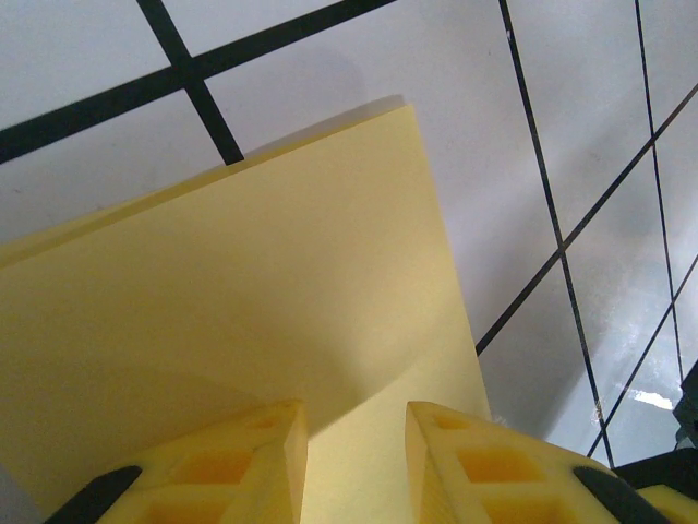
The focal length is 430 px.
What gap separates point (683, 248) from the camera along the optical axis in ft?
0.829

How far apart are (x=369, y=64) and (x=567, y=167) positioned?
0.323ft

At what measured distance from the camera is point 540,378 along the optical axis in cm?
16.0

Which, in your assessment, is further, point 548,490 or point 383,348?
point 383,348

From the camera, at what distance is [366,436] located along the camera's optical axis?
4.18 inches

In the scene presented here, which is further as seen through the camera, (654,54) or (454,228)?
(654,54)

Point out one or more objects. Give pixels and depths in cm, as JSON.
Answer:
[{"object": "sheet", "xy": [240, 295], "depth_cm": 8.2}, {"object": "white tiles", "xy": [327, 66], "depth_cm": 9.2}]

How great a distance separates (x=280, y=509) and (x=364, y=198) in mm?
64

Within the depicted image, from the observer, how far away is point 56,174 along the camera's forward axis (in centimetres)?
6.4

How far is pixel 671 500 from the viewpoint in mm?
101

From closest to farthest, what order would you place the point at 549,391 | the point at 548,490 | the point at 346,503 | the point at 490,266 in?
the point at 548,490 → the point at 346,503 → the point at 490,266 → the point at 549,391

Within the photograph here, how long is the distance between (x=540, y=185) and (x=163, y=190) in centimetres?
12.4

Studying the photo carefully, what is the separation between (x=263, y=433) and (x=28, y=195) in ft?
0.170

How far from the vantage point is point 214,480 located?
0.070m

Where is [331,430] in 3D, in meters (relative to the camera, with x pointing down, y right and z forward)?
(0.038, -0.004, 0.099)

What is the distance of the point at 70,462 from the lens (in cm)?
6.7

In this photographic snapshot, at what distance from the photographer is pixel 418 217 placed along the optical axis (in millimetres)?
110

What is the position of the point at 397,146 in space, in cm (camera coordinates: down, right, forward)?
(-2.8, 1.2, 10.3)
